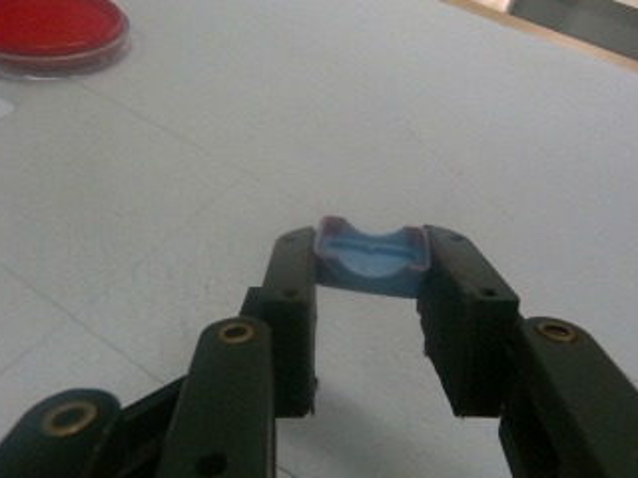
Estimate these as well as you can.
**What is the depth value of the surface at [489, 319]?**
6.7 cm.

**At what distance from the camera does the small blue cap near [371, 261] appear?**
8.3 cm.

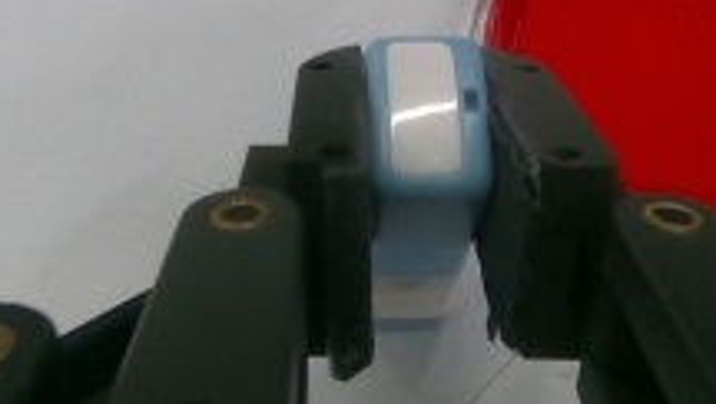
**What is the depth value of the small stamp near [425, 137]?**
9.7 cm.

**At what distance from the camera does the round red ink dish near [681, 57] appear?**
14.1 cm.

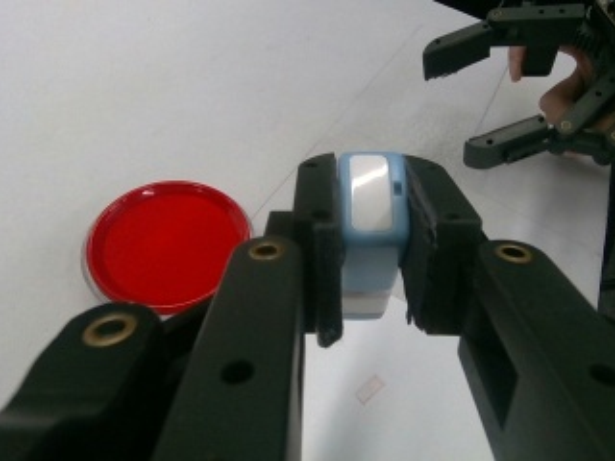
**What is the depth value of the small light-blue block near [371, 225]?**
9.9 cm.

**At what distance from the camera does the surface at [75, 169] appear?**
24.2 cm.

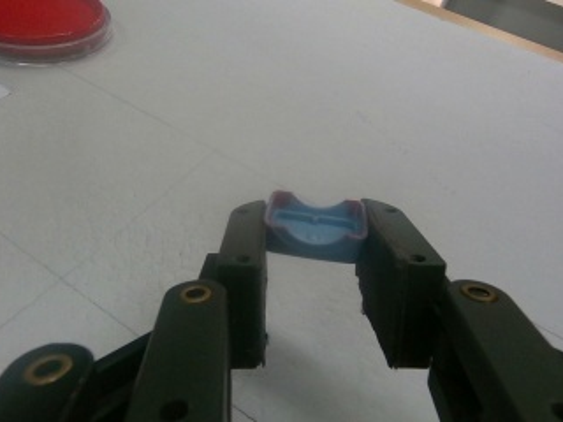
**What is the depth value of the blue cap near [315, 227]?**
8.3 cm.

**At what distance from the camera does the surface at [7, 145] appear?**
17.3 cm.

